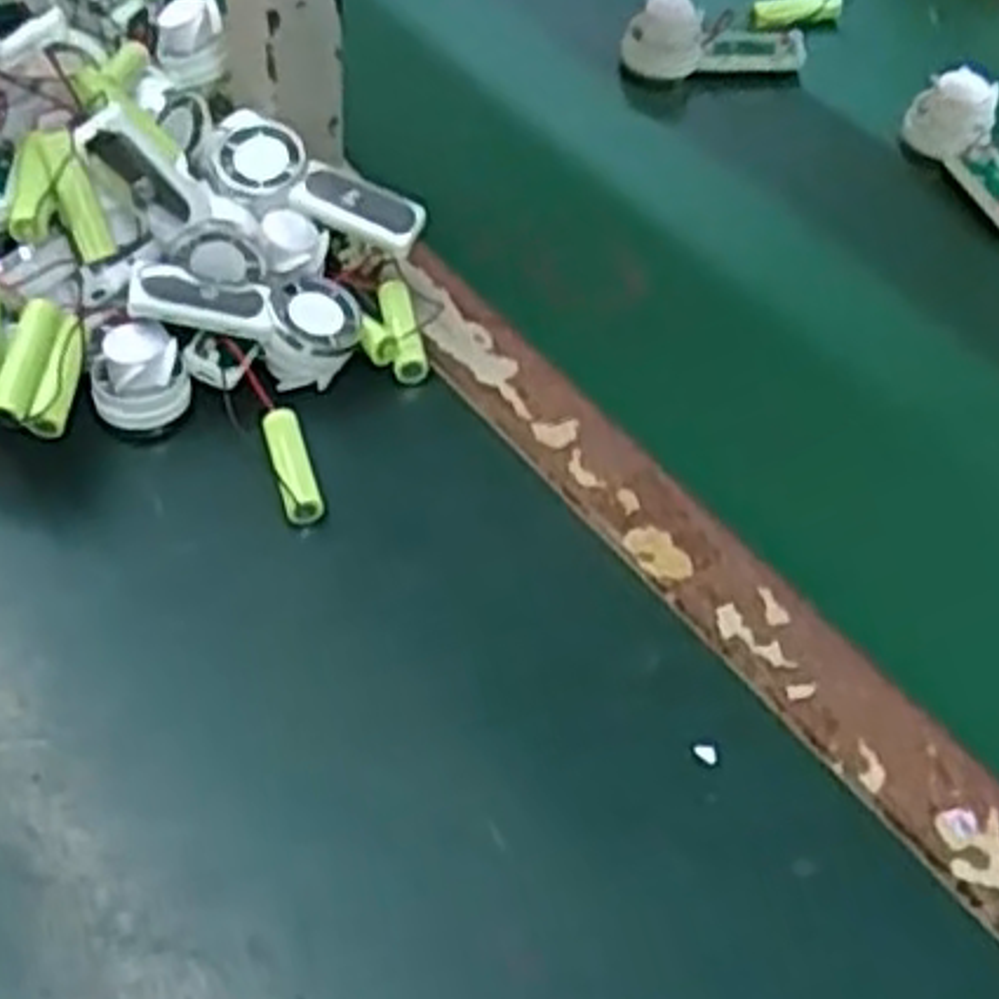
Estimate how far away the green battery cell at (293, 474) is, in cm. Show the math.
Opposite edges: (273, 407), (310, 526)
Physical size ≈ 5.0 cm
Apparent size = √((310 − 273)² + (526 − 407)²) = 125 px
Focal length ≈ 1400 px
Distance from the camera = focal length × physical size / apparent size = 1400 × 5.0 / 125 = 56.0 cm
